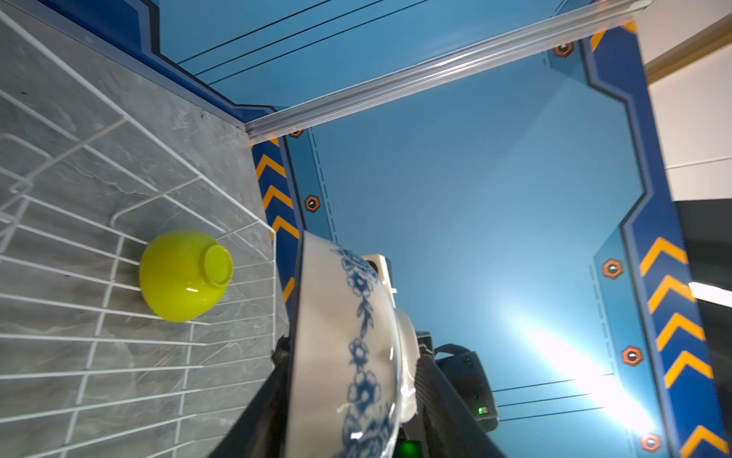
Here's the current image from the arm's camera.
Looking at this photo, is pixel (x=116, y=34) or pixel (x=570, y=200) farther from where the picture was taken?

pixel (x=570, y=200)

Could you figure out which of pixel (x=446, y=236) and pixel (x=131, y=276) is farther away?

pixel (x=446, y=236)

Judging from the image, how far is pixel (x=656, y=156) from pixel (x=116, y=34)? Answer in cm.

103.6

Depth to pixel (x=521, y=225), please. Answer in cm.

62.2

